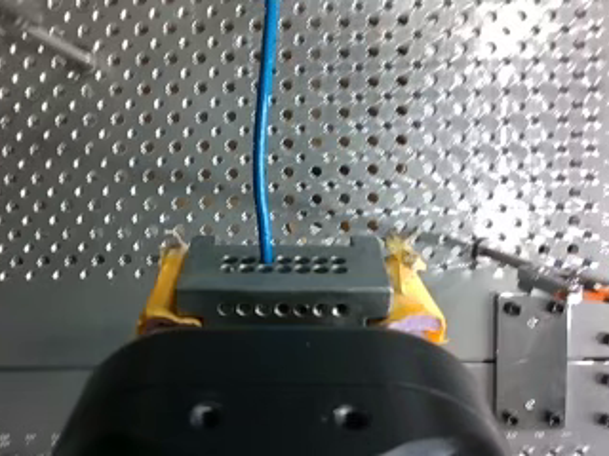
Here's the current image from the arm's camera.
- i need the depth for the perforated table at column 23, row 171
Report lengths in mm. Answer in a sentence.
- The estimated depth of the perforated table at column 23, row 171 from the camera is 407 mm.
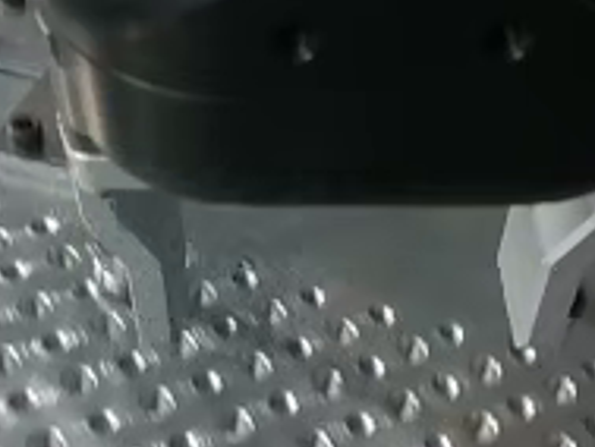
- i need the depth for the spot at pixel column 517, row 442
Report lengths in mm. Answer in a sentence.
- The estimated depth of the spot at pixel column 517, row 442 from the camera is 244 mm.
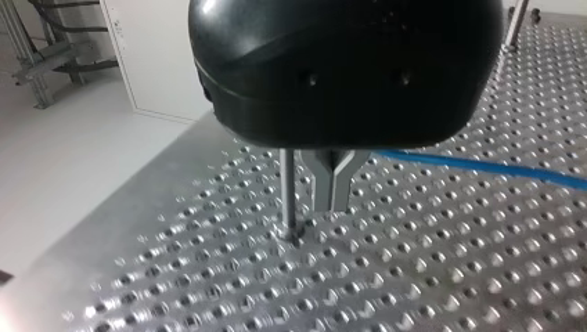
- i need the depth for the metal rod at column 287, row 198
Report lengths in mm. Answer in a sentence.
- The estimated depth of the metal rod at column 287, row 198 from the camera is 250 mm.
